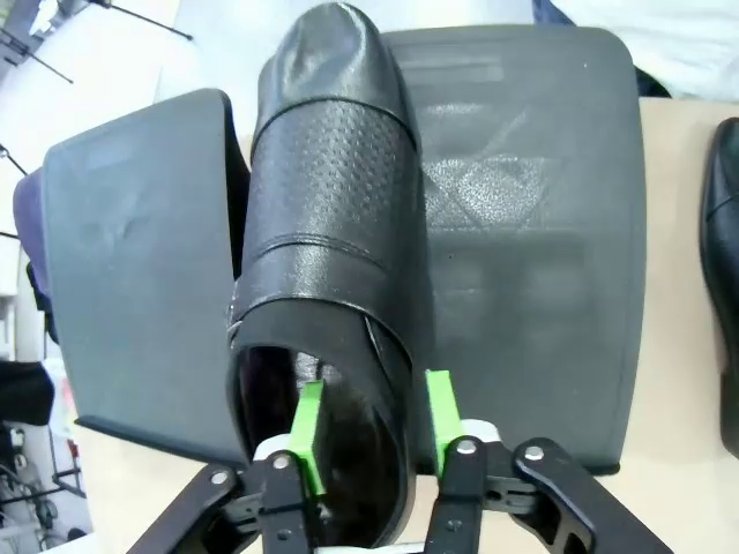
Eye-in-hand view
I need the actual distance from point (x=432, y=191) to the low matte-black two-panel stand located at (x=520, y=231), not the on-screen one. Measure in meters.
Around 0.050m, point to point.

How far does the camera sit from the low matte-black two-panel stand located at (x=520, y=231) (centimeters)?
Around 20.3cm.

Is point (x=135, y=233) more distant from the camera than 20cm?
yes

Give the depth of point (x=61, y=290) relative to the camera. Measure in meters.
The camera is 0.289m from point (x=61, y=290).

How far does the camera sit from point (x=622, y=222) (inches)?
7.4in.

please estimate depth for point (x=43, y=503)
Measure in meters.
Somewhere near 1.648m.

